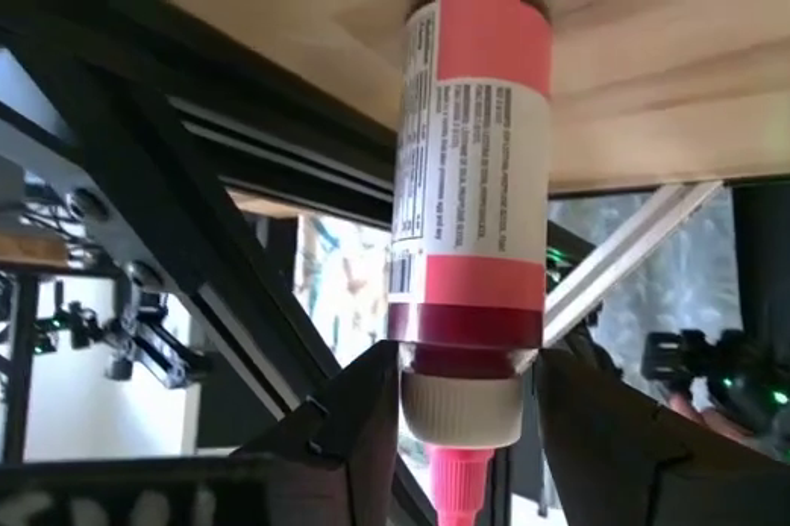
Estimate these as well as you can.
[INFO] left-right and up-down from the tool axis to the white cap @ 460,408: 0.3 cm to the left, then 0.3 cm down
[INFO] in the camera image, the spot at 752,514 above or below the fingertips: below
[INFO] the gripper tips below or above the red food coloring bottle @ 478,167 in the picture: below
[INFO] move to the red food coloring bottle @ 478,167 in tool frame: 0.0 cm to the right, then 4.2 cm up, then 0.7 cm forward
